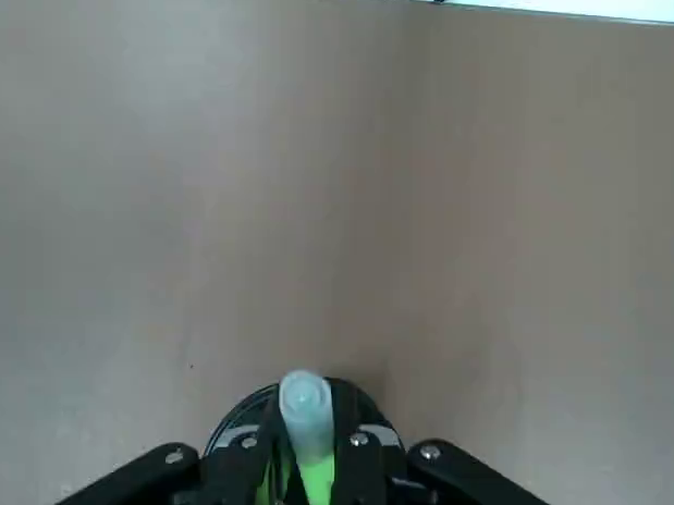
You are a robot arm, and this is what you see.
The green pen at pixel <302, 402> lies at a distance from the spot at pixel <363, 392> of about 147 millimeters.
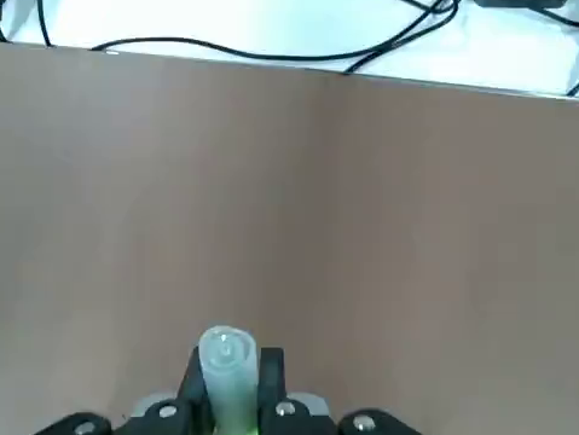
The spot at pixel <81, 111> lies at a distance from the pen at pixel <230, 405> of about 362 millimeters.
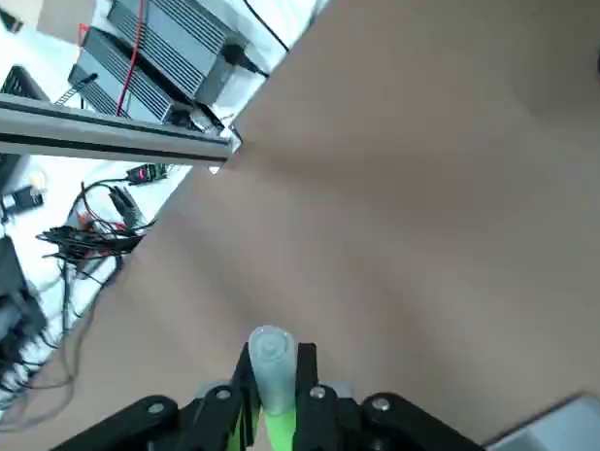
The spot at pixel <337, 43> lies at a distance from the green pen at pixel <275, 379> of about 522 millimeters.
